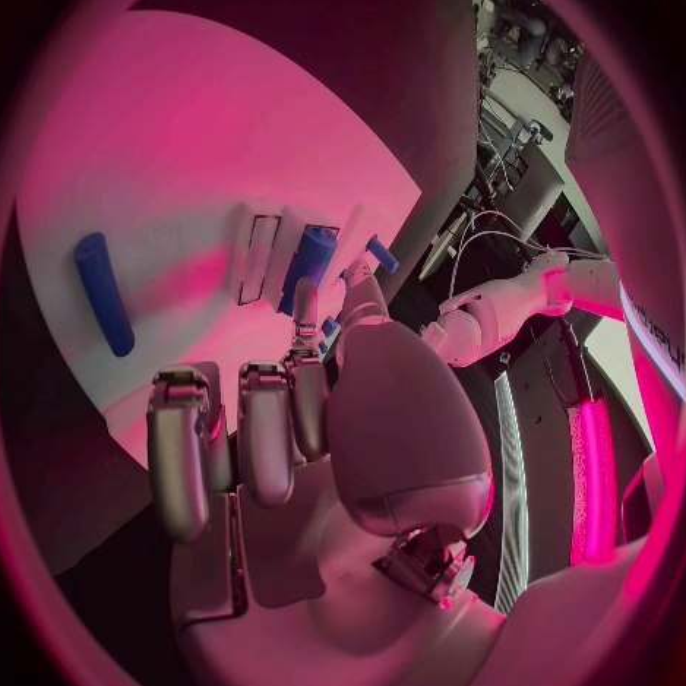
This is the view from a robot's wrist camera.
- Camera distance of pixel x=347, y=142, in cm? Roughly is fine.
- 11 cm
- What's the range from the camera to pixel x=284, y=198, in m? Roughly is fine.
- 0.11 m
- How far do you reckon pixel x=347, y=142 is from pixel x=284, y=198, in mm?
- 56 mm
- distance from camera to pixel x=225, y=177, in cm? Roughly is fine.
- 7 cm
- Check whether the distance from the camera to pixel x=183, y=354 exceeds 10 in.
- no
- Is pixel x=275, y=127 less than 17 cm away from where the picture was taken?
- yes
